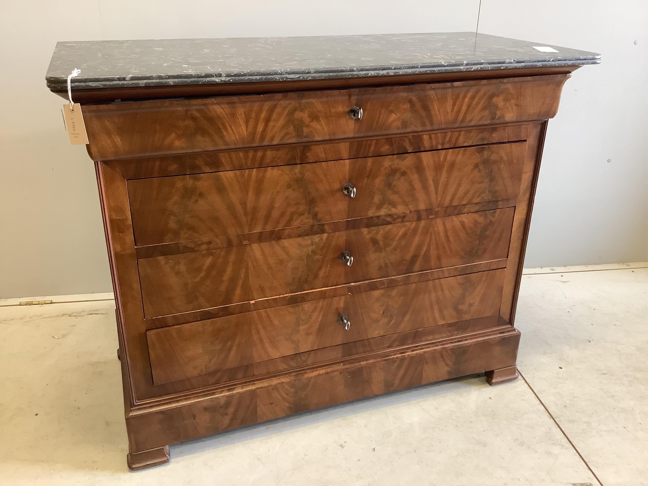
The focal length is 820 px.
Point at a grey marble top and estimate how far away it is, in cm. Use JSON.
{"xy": [294, 59], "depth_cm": 181.0}
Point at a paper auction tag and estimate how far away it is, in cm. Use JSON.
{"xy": [74, 124], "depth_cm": 162.0}
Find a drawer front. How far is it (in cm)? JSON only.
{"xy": [310, 117], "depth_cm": 177.3}
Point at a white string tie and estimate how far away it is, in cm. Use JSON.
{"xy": [70, 87], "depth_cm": 157.1}
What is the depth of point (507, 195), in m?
2.05
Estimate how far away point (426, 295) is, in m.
2.08
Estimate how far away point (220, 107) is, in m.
1.70
